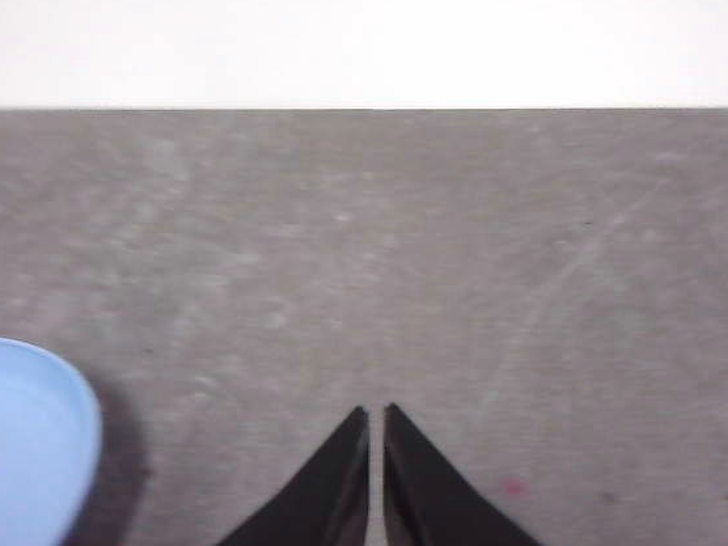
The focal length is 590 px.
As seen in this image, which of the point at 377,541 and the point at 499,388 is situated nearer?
the point at 377,541

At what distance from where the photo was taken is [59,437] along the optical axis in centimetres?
26.4

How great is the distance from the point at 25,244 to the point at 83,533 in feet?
0.88

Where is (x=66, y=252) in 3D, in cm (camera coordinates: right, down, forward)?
(-21.1, -1.5, 42.5)

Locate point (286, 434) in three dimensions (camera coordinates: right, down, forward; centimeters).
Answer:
(-3.7, 7.6, 27.9)

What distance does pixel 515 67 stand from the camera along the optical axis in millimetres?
654

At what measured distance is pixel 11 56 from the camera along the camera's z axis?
67.9 cm

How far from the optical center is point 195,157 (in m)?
0.57

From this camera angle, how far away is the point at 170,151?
59.0 centimetres

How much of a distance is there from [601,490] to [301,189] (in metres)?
0.34

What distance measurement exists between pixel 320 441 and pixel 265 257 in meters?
0.17

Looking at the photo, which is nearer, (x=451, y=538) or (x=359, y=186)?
(x=451, y=538)

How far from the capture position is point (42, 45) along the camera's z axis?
67.0cm

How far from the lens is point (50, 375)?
0.28 meters

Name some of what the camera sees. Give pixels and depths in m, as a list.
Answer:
- blue plate (3, 456): 0.264 m

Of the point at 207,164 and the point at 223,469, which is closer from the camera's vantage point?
the point at 223,469

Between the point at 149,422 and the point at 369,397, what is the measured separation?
0.11 metres

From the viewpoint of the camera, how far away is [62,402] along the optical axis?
275 millimetres
